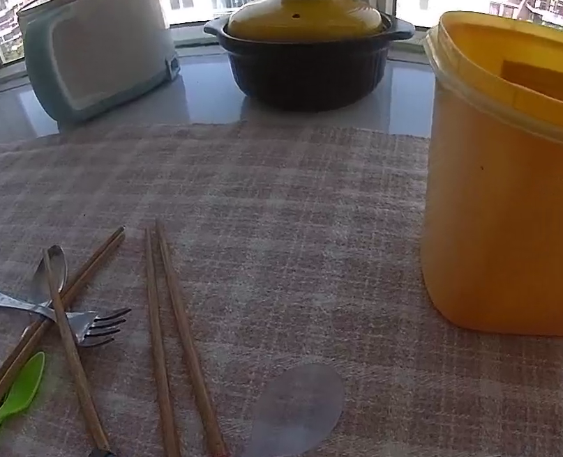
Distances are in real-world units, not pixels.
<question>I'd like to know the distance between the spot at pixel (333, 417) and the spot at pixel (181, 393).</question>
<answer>Best guess: 0.078 meters.</answer>
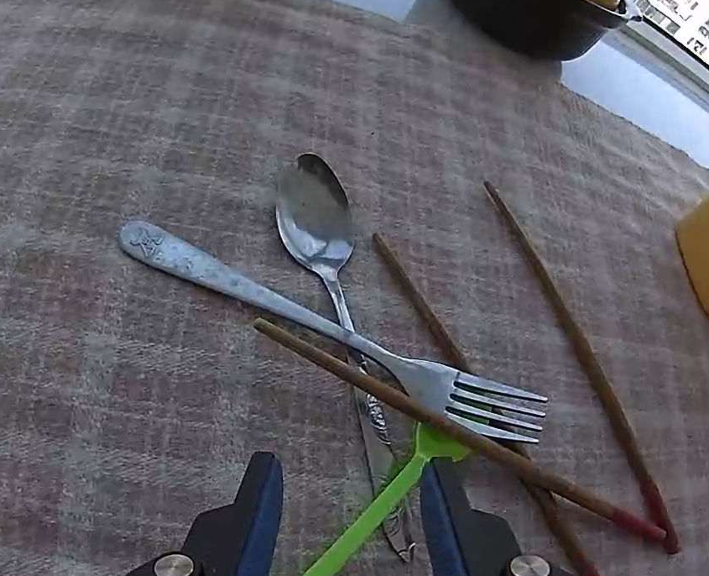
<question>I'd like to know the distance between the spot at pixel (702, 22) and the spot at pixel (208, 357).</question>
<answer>Best guess: 2.844 meters.</answer>
